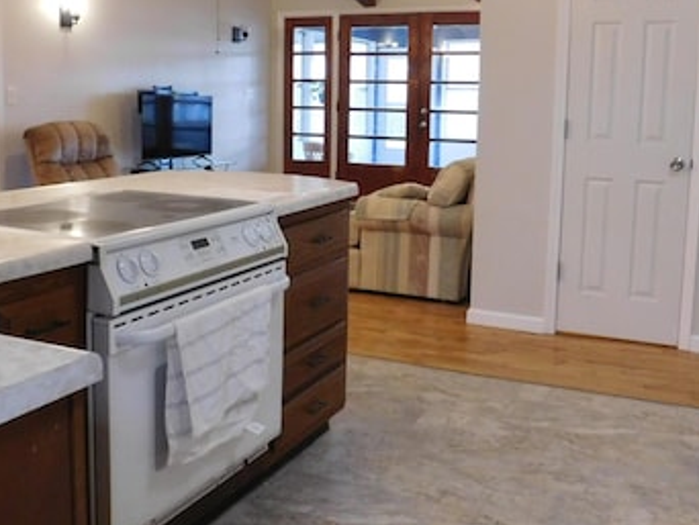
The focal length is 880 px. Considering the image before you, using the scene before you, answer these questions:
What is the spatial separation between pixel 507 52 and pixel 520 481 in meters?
2.48

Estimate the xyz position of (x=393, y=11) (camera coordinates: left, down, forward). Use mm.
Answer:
(-469, -2702, 9333)

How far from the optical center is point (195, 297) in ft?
7.49

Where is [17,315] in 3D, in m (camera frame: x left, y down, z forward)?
(0.71, 0.11, 1.85)

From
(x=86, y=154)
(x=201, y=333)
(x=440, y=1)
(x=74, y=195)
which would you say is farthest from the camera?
(x=440, y=1)

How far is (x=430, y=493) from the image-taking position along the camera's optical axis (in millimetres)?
2878

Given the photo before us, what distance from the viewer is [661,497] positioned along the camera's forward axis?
291 cm

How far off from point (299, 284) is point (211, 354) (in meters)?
0.69

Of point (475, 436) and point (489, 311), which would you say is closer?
point (475, 436)

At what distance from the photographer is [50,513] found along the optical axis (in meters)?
1.18

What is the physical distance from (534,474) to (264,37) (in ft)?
25.1

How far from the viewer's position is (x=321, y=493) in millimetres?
2851

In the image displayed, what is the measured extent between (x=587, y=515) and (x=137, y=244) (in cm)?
161

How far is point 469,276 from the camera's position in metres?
5.46

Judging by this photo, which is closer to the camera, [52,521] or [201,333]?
[52,521]

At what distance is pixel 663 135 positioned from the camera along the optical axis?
443 cm

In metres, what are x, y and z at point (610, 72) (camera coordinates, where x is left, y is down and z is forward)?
(-1.31, -0.96, 4.47)

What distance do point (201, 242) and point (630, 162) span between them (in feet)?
9.42

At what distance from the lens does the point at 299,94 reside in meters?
10.0

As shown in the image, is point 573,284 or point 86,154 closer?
point 573,284

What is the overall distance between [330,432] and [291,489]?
0.49 metres

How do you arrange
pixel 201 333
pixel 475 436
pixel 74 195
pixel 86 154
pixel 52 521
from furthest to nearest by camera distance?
pixel 86 154
pixel 475 436
pixel 74 195
pixel 201 333
pixel 52 521

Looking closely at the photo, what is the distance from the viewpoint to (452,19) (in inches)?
360
